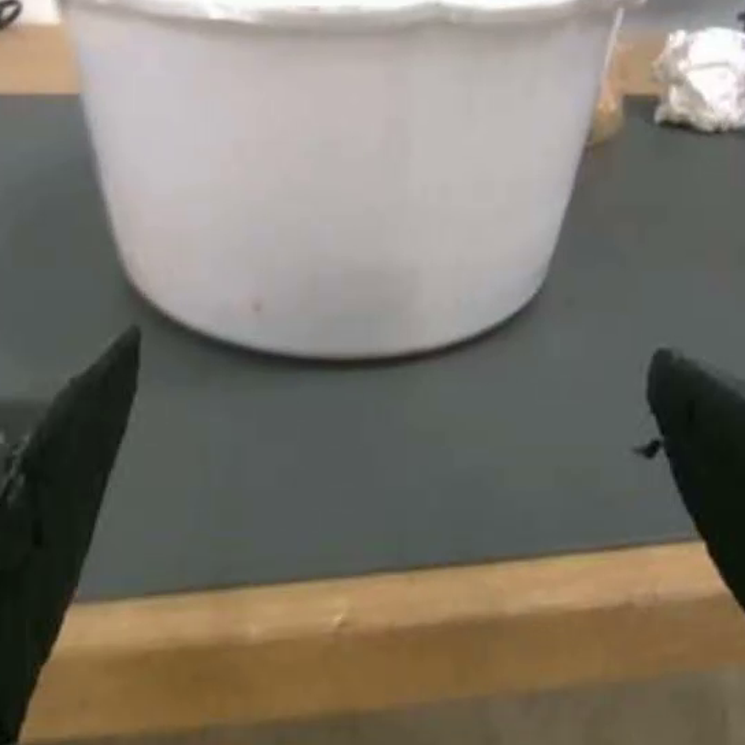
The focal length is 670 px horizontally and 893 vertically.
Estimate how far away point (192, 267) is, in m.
0.218
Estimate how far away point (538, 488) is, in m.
0.187
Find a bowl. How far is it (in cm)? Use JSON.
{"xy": [341, 136], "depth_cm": 18.3}
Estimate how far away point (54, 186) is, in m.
0.332
